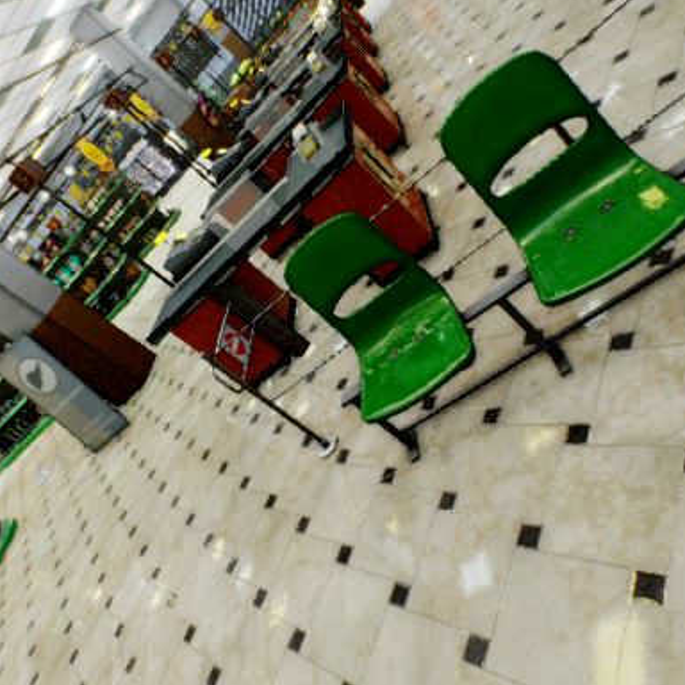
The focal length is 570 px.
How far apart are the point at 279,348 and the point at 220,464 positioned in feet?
3.34

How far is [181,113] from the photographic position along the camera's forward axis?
14307mm

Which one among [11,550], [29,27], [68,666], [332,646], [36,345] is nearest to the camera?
[332,646]

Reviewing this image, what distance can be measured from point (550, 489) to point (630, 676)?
663 millimetres

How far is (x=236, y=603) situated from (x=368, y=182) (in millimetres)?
2655

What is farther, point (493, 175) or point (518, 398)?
point (518, 398)

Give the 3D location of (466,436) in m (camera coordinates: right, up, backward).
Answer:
(0.56, -0.43, -2.78)

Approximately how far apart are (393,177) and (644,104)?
4.94 feet

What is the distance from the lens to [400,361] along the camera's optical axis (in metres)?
2.58

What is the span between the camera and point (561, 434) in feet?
7.94

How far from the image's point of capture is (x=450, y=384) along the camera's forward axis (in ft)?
10.1

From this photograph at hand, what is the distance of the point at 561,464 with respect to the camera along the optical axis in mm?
2339

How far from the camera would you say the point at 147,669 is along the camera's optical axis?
3.49 meters

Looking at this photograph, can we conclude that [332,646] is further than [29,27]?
No

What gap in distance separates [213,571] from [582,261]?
9.31 feet

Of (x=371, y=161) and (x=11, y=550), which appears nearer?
(x=371, y=161)

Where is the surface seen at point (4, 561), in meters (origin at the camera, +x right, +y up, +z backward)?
(-4.56, -2.92, -7.38)

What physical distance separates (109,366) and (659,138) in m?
6.52

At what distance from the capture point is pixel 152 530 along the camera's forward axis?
15.2 feet

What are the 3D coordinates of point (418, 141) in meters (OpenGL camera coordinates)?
(0.71, 1.97, -5.58)

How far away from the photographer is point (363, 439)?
3.33 m

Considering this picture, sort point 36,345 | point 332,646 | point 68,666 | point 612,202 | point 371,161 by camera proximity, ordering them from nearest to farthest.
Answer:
point 612,202 < point 332,646 < point 371,161 < point 68,666 < point 36,345

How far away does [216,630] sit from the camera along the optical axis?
3239mm
